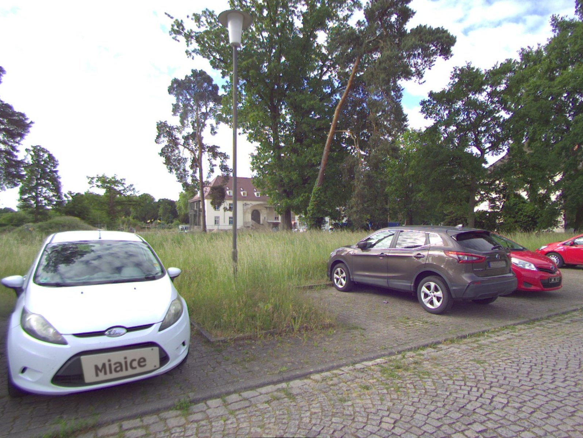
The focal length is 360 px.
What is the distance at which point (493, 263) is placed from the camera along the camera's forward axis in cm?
665

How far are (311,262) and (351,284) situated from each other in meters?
1.37

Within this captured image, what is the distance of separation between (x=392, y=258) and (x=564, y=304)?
3514 millimetres

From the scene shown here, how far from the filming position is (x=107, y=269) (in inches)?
204

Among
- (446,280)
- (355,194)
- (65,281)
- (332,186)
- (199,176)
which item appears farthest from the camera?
(199,176)

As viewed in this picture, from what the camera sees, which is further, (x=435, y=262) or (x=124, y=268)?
(x=435, y=262)

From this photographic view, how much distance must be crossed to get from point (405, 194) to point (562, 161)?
2548 cm

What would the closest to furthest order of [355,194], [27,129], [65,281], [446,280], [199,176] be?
[65,281], [446,280], [355,194], [27,129], [199,176]

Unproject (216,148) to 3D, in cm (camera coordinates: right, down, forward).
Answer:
(-1002, -903, 4775)

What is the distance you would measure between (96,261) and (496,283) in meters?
6.88

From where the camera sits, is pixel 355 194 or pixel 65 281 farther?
pixel 355 194

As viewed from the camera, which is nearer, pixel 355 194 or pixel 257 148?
pixel 355 194

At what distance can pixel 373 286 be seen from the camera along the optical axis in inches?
362

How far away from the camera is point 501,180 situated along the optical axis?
32116 millimetres

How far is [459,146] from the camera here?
3266cm

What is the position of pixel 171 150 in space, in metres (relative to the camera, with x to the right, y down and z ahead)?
(-16.20, -8.80, 48.22)

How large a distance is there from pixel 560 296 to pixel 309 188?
27.6 m

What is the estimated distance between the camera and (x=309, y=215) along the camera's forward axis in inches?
1276

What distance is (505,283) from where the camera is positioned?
662 cm

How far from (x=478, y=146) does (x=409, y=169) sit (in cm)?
1815

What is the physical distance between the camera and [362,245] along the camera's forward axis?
27.3 ft

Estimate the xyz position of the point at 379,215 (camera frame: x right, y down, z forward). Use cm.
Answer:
(1440, -54, 5937)

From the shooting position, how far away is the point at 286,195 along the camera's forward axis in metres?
35.4
